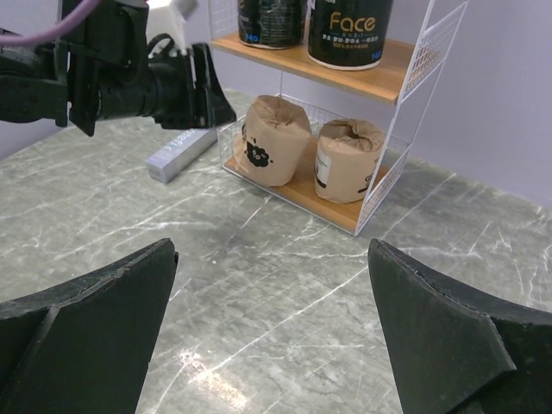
The offset in depth of the spot at <246, 124> relative to the shelf at <379, 82> is sixteen centimetres.
Comparing the spot at <53, 122> with the flat grey metal bar at <181, 153>, the object at greater depth is the spot at <53, 122>.
Seen from the camera, the spot at <268, 310> lies at a depth of forty-seven centimetres.
The camera is separated from the spot at <461, 65> by sixty centimetres.
From the camera's viewpoint, the closer of the spot at <109, 339> and the spot at <182, 135> is the spot at <109, 339>.
From the lens, the spot at <107, 48> is about thirty centimetres away.
The Euclidean distance from the flat grey metal bar at <181, 153> to the shelf at <379, 82> measures forty centimetres.
